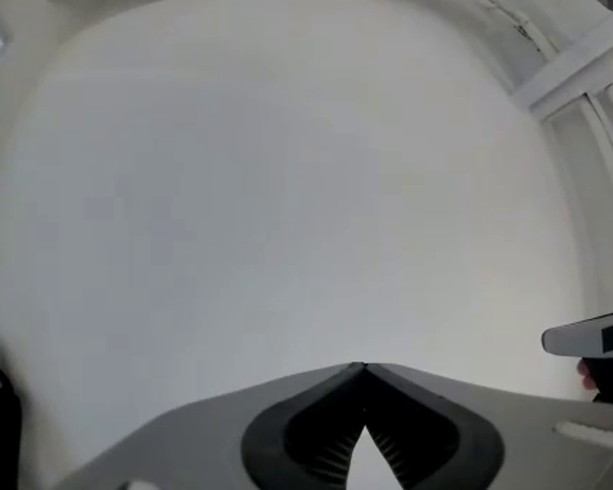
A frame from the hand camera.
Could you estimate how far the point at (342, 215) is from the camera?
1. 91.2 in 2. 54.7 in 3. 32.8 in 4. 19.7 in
4
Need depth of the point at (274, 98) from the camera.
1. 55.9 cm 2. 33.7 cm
1
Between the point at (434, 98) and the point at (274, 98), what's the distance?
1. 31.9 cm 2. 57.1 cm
2
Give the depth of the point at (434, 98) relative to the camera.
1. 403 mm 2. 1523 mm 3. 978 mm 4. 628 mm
4
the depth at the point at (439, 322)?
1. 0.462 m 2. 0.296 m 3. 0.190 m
1
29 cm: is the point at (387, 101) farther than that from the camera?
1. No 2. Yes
2
